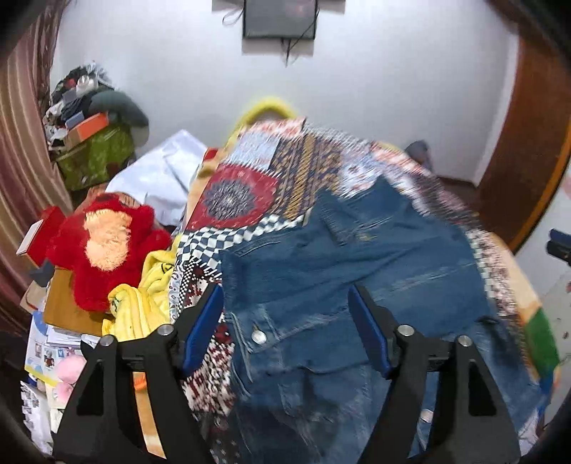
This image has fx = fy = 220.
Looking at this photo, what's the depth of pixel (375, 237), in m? Roughly 0.340 m from the viewpoint.
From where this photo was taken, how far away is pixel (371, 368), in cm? It's roughly 22.8 cm from the lens.
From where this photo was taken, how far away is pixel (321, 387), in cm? Depth: 22.5 cm.
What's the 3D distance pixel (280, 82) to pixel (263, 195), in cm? Around 102.3 cm.
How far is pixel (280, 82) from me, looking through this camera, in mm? Estimated at 1116 mm.
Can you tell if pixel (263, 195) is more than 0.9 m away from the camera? No.
